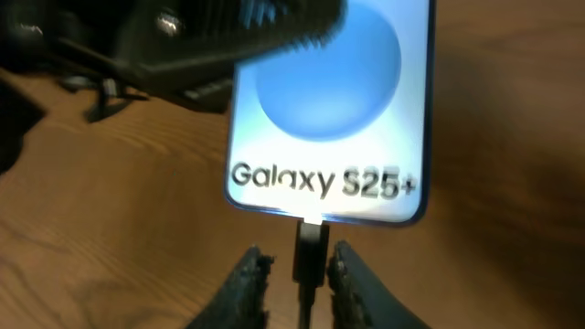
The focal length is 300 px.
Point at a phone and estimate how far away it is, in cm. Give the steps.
Position in the image: (330, 152)
Opposite edges: (232, 106), (430, 113)
Size in the image = √((430 − 232)² + (113 − 106)²) = 198 px
Actual size ≈ 7.1 cm
Depth = focal length × actual size ÷ size in the image = 300 × 7.1 ÷ 198 = 10.8 cm
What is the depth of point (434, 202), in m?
0.307
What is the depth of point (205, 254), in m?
0.358
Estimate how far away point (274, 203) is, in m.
0.108
